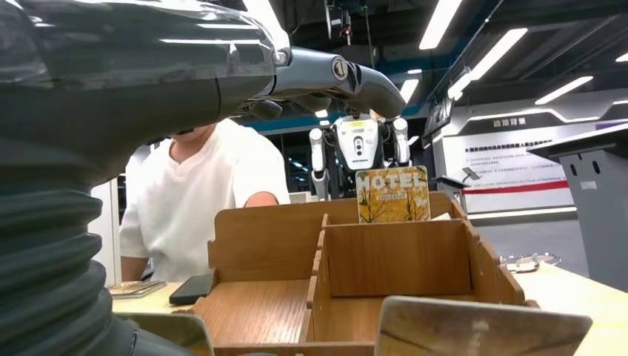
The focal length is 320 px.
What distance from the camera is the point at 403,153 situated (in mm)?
2026

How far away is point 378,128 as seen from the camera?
207.3 centimetres
